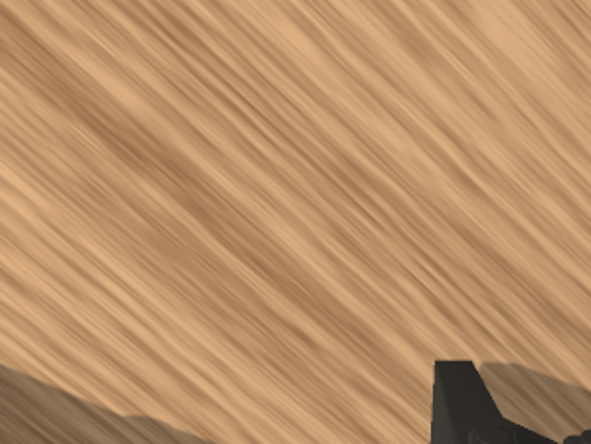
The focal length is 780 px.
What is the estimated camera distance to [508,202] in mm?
141

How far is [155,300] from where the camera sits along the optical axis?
15.0cm

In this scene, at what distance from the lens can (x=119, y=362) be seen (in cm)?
15.4

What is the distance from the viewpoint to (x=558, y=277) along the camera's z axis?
5.72 inches

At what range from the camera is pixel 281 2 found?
133mm

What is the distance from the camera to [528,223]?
14.2 centimetres

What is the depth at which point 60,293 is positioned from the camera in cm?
15.0
